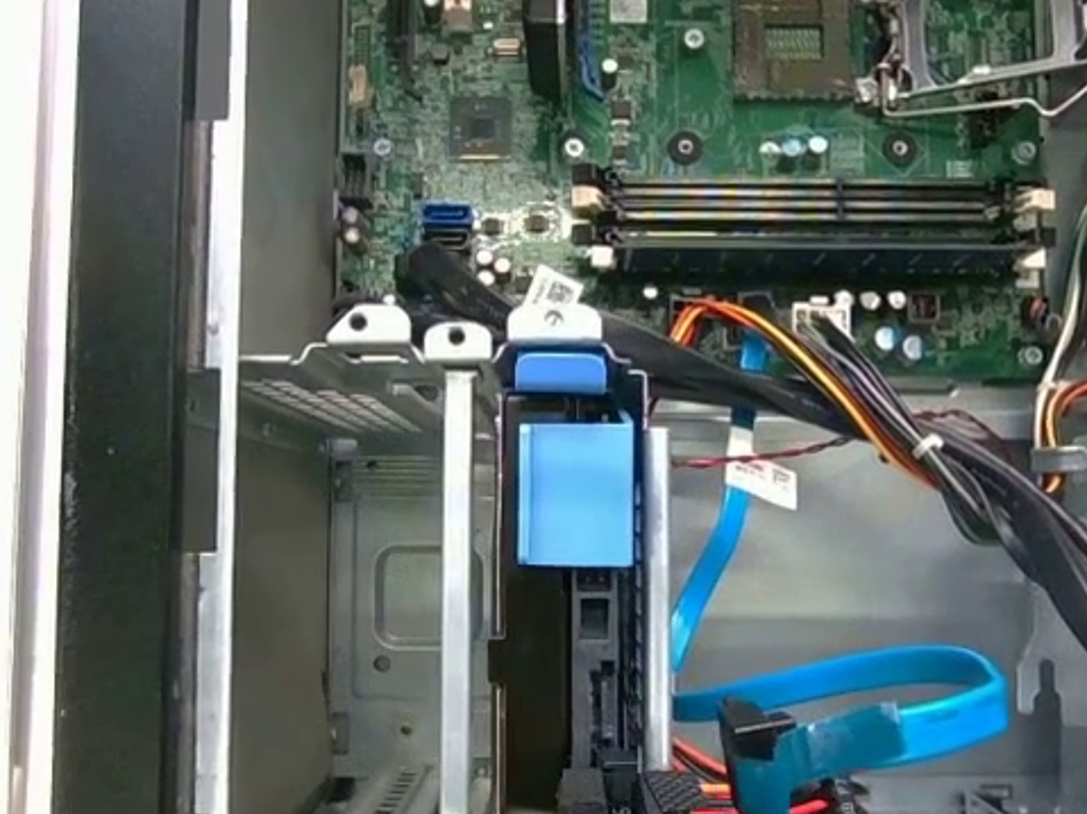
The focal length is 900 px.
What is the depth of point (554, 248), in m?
0.310
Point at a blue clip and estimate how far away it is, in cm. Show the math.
Location: (777, 756)
Endpoints: (729, 759), (1007, 692)
Size in the image = sqrt((1007 - 729)^2 + (759 - 692)^2) = 286 px
Physical size ≈ 5.2 cm
Distance = focal length * physical size / size in the image = 900 * 5.2 / 286 = 16.4 cm
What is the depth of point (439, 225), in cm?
30.2
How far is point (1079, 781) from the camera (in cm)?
29.3
